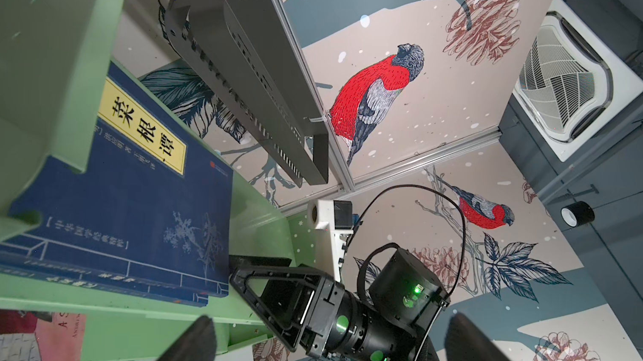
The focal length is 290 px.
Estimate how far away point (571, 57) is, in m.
1.96
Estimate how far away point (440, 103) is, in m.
0.78
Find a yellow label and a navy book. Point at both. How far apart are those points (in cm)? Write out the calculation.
Yellow label: at (123, 112), depth ≈ 20.4 cm
Navy book: at (134, 229), depth ≈ 19.1 cm
Difference in the image plane ≈ 7.7 cm
Depth difference = 20.4 − 19.1 = 1.3 cm
Distance = √(difference in the image plane² + depth difference²) = √(7.7² + 1.3²) = 7.8 cm
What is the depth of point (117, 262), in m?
0.18
